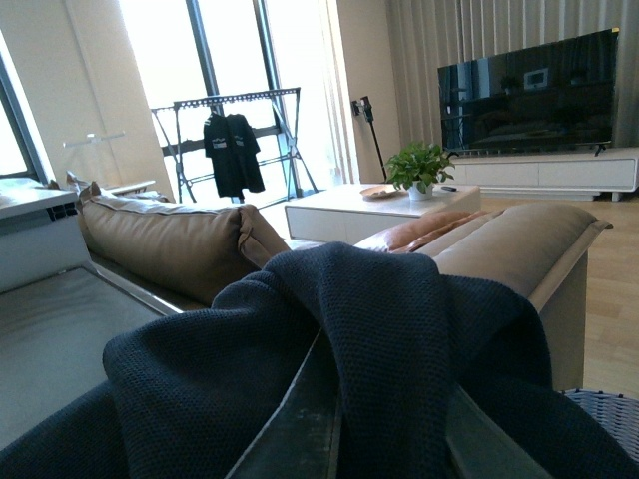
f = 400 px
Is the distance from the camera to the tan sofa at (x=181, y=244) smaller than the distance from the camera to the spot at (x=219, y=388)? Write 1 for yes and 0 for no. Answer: 0
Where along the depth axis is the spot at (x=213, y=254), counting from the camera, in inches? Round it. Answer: 26 in
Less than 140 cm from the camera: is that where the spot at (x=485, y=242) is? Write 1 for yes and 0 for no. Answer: 1
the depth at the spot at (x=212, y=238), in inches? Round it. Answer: 26 in
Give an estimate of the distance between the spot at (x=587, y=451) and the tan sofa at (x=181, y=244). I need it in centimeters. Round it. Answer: 70 cm
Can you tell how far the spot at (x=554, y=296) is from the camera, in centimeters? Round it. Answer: 84 cm
